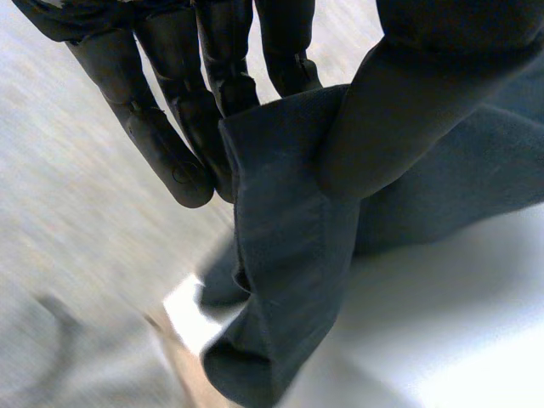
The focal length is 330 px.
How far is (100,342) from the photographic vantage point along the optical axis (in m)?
0.32

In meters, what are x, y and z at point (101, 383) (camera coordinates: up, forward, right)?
(-0.141, 0.264, -0.137)

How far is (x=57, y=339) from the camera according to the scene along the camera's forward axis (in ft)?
1.00

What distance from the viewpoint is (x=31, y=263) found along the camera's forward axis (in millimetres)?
510

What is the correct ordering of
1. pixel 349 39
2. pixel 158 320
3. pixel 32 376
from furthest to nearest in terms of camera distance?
pixel 349 39 → pixel 158 320 → pixel 32 376

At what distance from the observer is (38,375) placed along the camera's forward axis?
27.1 centimetres

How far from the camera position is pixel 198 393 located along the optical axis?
0.29 meters

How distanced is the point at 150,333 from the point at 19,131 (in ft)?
1.29

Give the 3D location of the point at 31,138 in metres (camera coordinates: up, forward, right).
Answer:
(0.104, 0.505, -0.368)

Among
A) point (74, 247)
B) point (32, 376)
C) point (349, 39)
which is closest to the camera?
point (32, 376)

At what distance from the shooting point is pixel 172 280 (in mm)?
610

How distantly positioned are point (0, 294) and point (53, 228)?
118 mm

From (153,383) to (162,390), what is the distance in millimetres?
12

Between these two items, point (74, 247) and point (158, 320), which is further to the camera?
point (74, 247)

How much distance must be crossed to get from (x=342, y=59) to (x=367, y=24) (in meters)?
0.12

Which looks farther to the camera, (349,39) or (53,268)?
(349,39)

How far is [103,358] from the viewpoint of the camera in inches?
11.72

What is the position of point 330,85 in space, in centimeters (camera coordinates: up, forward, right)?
(27.8, 76.0, 13.1)

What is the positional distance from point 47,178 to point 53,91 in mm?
136

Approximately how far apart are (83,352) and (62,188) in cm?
31.7

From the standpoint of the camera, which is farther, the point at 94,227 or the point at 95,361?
the point at 94,227

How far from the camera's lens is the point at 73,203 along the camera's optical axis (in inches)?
20.99

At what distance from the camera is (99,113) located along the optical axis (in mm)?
545
